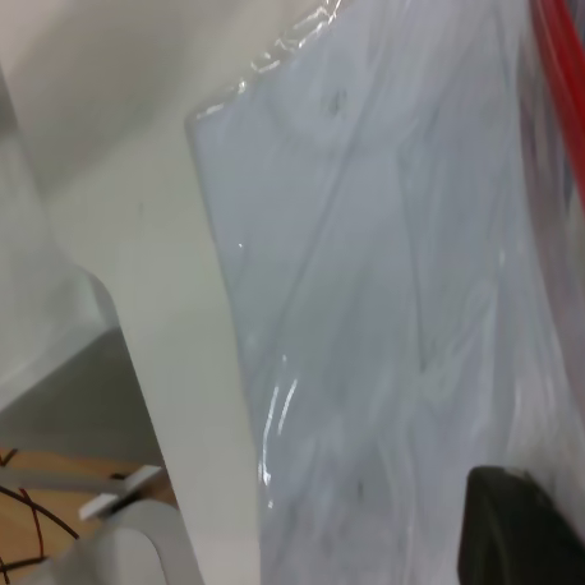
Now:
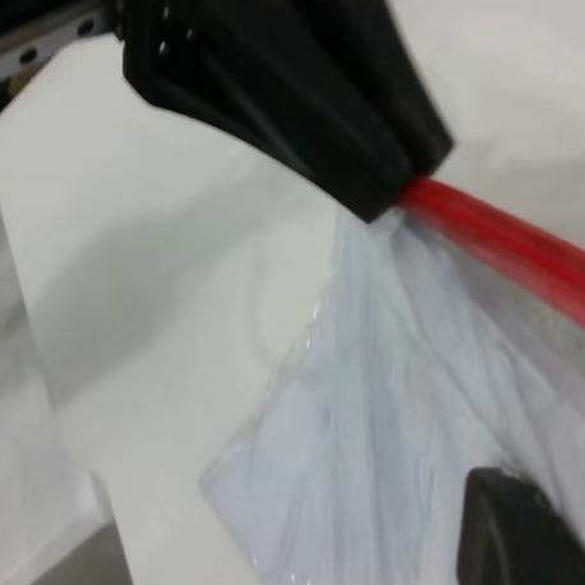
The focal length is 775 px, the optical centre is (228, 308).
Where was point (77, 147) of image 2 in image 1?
out of view
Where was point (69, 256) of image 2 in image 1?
[54, 14]
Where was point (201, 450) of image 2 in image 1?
[220, 249]
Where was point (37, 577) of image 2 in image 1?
[37, 382]
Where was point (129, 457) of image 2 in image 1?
[134, 258]
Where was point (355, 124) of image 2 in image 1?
out of view
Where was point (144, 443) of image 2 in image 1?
[152, 242]
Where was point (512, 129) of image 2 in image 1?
out of view
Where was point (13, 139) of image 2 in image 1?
out of view
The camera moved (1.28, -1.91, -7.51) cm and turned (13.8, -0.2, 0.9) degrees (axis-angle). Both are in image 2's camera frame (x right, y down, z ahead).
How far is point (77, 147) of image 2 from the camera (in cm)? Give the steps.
Same point in image 1: out of view, so can't triangulate
Depth ~ 63.8 cm
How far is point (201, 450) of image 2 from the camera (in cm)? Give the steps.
Same point in image 1: (220, 249)
Lens distortion: small
Without the rotation = (220, 249) rotated by (-13.8, 0.2, -0.9) degrees = (223, 437)
Disparity in x = 223 - 201 = 22 px
Pixels from centre = 223 - 228 = -5 px
Depth = (focal length * move right - pixels from centre * move ahead) / disparity = (775 * 1.28 - (-5) * (-7.51)) / 22 = (992 - 37.55) / 22 = 954.45 / 22 = 43.4 cm
